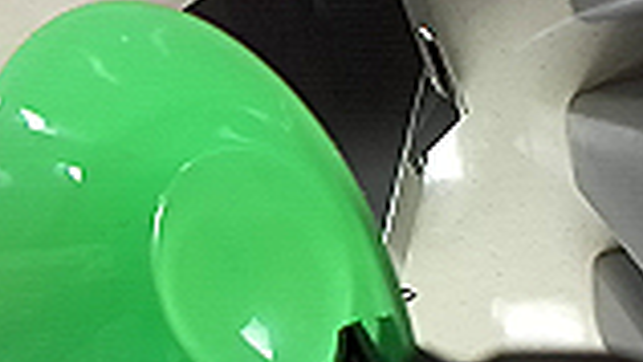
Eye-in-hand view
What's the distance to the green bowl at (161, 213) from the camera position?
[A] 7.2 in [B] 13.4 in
[A]
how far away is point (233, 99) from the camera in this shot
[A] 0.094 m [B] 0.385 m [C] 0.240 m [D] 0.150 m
[D]
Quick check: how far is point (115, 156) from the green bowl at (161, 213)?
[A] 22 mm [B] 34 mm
[B]
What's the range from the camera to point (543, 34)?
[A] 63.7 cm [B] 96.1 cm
[A]
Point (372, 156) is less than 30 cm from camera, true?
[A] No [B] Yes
[A]
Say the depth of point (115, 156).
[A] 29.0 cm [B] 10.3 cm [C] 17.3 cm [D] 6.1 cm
[C]
